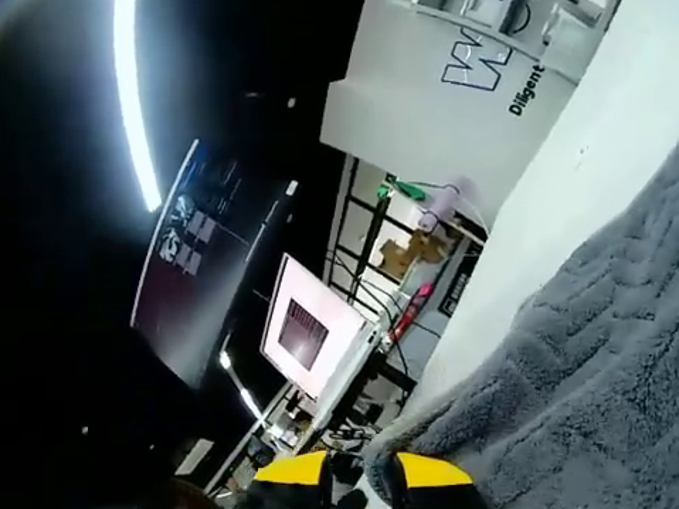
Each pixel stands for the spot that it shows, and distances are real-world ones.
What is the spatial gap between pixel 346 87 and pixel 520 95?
157.9cm

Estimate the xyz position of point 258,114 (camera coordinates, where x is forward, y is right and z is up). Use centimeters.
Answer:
(233.9, -70.5, 124.2)

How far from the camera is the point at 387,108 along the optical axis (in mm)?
2484

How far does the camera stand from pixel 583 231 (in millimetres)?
228

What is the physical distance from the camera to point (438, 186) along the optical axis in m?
2.53

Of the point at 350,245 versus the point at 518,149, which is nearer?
the point at 518,149

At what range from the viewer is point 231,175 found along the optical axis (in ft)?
2.12

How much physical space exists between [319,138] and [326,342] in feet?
9.26

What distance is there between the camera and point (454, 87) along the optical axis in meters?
2.04

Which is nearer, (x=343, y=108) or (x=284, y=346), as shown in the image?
(x=284, y=346)

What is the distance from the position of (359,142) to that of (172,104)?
1760mm

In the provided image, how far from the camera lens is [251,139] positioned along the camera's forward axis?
7.956 ft

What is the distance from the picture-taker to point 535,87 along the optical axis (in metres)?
1.62

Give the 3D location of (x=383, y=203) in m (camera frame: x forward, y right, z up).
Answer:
(3.556, 0.518, 0.624)

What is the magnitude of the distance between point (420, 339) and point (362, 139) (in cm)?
193.3

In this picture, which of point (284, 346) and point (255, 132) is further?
point (255, 132)

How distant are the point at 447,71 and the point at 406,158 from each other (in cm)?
91.3

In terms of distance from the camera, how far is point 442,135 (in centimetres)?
230.6

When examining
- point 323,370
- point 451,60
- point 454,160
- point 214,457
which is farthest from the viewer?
point 214,457

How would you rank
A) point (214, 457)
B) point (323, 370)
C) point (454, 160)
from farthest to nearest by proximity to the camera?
1. point (214, 457)
2. point (454, 160)
3. point (323, 370)

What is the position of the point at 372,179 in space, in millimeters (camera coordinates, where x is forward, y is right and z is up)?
(3485, 373, 905)

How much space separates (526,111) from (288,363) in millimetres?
2324

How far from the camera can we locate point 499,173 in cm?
214.5
